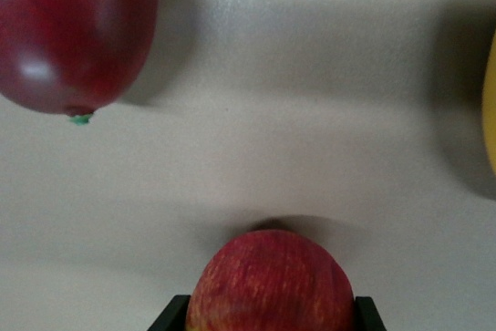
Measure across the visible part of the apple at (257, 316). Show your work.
Real size ~ 6.3 cm
Edges: (187, 316), (354, 316)
Size in the image = 354 - 187 = 167 px
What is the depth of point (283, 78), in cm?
14.3
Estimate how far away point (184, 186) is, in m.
0.167
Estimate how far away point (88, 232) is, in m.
0.182
